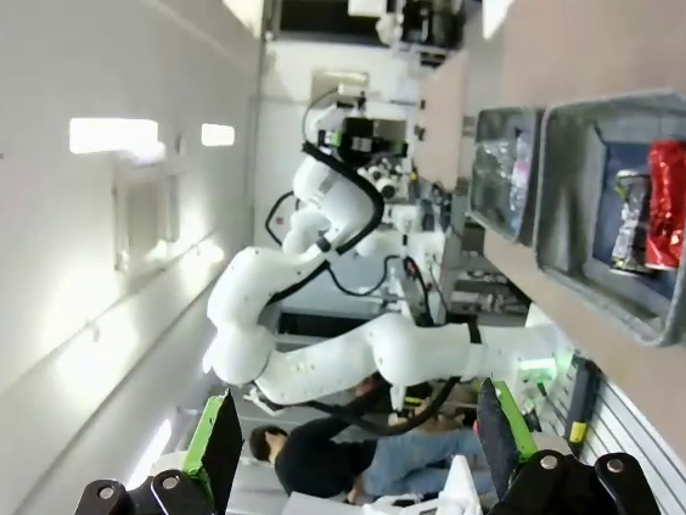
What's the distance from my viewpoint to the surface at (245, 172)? 210.8 in.
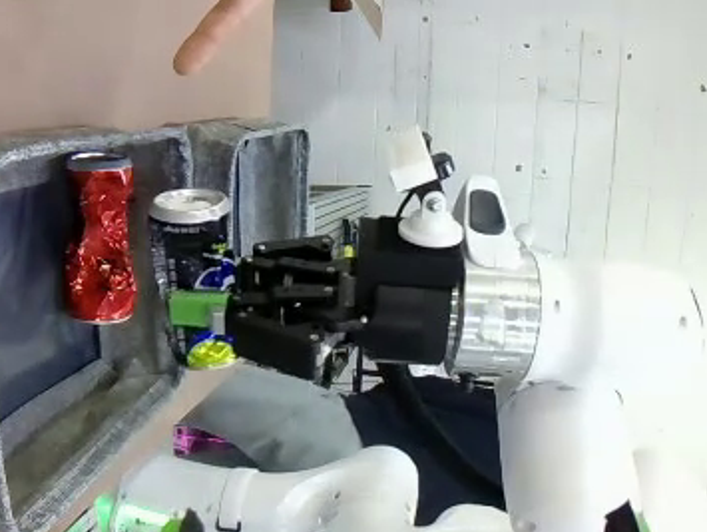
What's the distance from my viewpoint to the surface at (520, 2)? 130.5 in.
